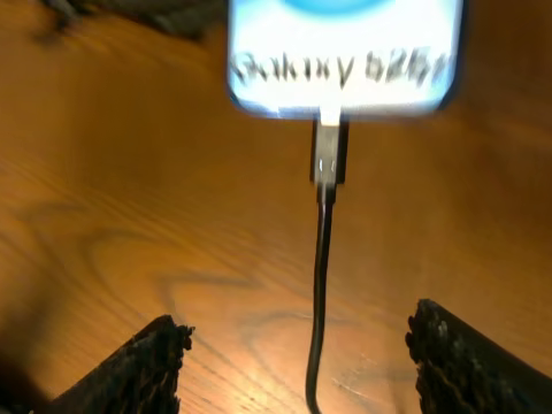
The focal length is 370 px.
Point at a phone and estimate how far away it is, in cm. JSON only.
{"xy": [355, 55], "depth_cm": 11.1}
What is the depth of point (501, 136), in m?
0.31
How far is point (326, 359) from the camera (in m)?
0.31
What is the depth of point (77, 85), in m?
0.47
